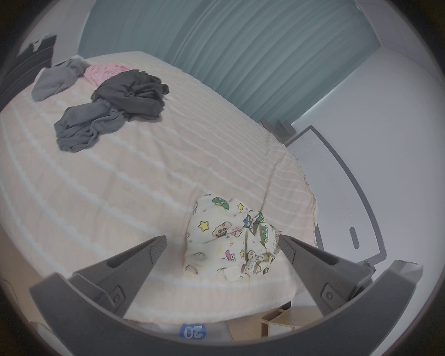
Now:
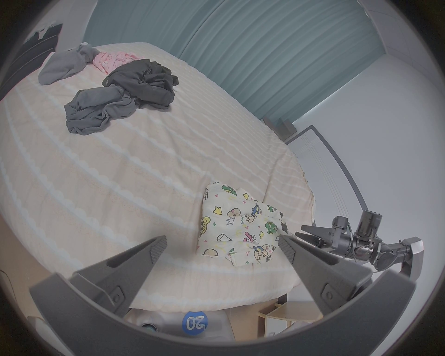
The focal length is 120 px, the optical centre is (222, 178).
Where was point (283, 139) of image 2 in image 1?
[282, 141]
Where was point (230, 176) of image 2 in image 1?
[225, 186]
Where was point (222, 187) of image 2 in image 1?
[213, 200]
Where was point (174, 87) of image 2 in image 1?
[165, 96]
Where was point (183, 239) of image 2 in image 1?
[173, 255]
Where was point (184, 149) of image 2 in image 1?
[175, 161]
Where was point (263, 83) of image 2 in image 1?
[259, 85]
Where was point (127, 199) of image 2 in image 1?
[116, 216]
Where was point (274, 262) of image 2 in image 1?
[273, 273]
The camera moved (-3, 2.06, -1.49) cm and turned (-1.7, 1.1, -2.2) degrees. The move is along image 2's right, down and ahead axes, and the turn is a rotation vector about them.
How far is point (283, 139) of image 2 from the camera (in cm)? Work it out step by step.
Same point in image 1: (282, 141)
Lens distortion: too large to triangulate
Estimated depth ≈ 147.4 cm
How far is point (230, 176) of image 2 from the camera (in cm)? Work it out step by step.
Same point in image 1: (225, 186)
Lens distortion: small
Corrected for the turn = (225, 186) rotated by (1.7, -1.1, 2.2) degrees = (222, 182)
Shift in x = 222 - 230 = -8 px, too small to triangulate
Estimated depth ≈ 41.9 cm
